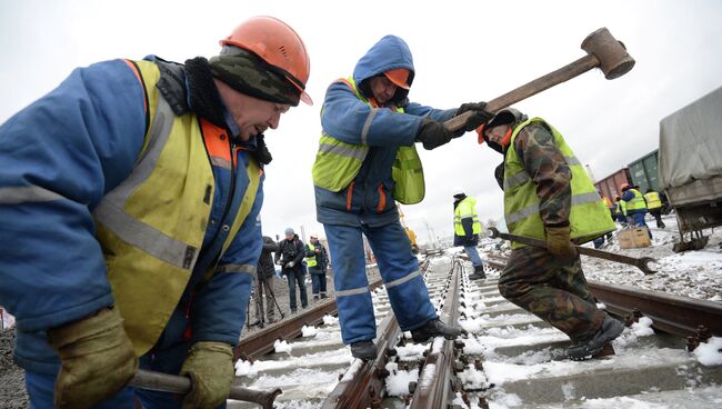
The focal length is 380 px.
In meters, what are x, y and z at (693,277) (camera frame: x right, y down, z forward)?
(4.37, 0.96, 5.01)

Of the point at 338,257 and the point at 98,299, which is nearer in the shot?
the point at 98,299

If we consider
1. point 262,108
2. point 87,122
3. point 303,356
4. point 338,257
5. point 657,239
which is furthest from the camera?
point 657,239

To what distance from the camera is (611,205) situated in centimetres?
2280

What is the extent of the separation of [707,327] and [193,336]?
2821 mm

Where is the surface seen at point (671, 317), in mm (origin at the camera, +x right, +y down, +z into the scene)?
(2107, 765, 2590)

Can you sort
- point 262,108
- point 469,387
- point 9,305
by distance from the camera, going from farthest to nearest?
point 469,387, point 262,108, point 9,305

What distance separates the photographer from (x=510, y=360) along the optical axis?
2.52 meters

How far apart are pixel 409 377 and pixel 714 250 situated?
25.5 feet

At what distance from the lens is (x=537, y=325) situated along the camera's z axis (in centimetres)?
329

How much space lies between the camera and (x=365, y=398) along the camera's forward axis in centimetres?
213

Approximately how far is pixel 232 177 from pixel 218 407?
2.96 feet

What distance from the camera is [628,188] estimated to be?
14.4 m

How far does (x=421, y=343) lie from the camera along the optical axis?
3.04 metres

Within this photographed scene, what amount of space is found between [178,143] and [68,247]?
48cm

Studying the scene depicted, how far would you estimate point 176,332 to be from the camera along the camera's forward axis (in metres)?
1.47

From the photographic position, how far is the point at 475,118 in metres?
2.59

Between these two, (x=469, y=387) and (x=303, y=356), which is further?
(x=303, y=356)

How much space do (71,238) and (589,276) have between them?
750 cm

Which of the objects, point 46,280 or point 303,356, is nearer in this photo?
point 46,280

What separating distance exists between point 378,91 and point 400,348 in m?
2.01

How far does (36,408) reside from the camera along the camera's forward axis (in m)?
1.11

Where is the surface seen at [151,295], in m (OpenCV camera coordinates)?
(-0.63, 0.27, 1.16)
